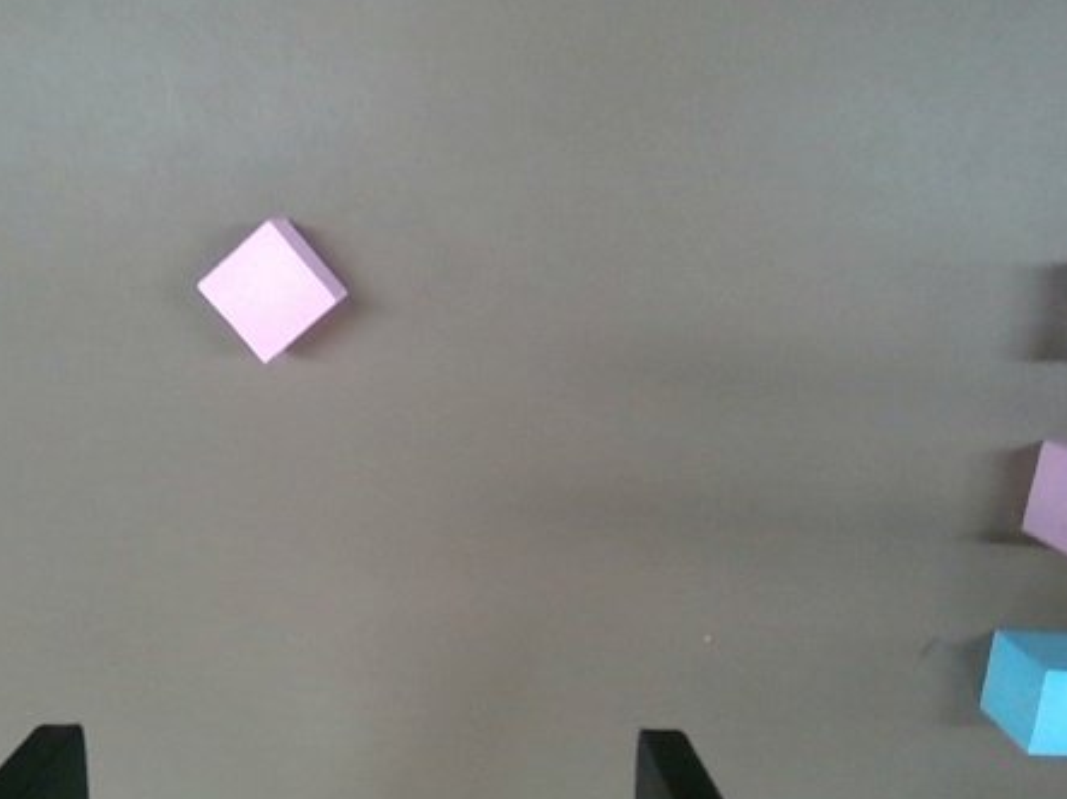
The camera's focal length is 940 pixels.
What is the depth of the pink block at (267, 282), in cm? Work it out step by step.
Physical span ≈ 6.2 cm
Endpoints: (238, 248), (308, 328)
Span in the image = √((308 − 238)² + (328 − 248)²) = 106 px
Distance from the camera = focal length × physical span / span in the image = 940 × 6.2 / 106 = 55.0 cm
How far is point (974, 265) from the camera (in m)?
0.597
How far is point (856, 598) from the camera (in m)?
0.651
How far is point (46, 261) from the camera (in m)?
0.619
